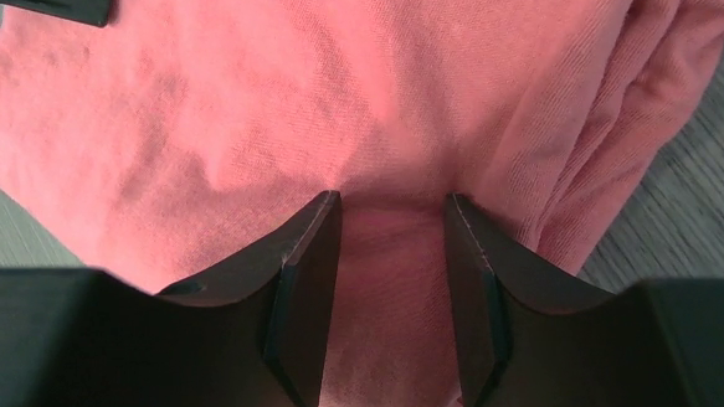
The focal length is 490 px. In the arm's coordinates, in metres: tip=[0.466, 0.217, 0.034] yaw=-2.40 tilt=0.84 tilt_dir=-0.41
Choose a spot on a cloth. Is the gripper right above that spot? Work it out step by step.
Cloth: at (393, 29)
Going straight down, the gripper lands at: (390, 205)
Offset right in the picture ≈ 0.002 m
Offset up in the picture ≈ 0.052 m
Picture right, in the arm's axes = (cos(yaw), sin(yaw)) = (cos(-2.40), sin(-2.40)) = (-0.737, -0.675)
Picture up, in the arm's axes = (-sin(yaw), cos(yaw)) = (0.675, -0.737)
Move = offset right × picture right + offset up × picture up = 0.002 × (-0.737, -0.675) + 0.052 × (0.675, -0.737) = (0.034, -0.040) m
Goal = tip + move = (0.466, 0.217) + (0.034, -0.040) = (0.500, 0.177) m
Length of the move = √(0.034² + (-0.040)²) = 0.052 m
Lined up (within 0.02 m)? 0.052 ≥ 0.02, so no
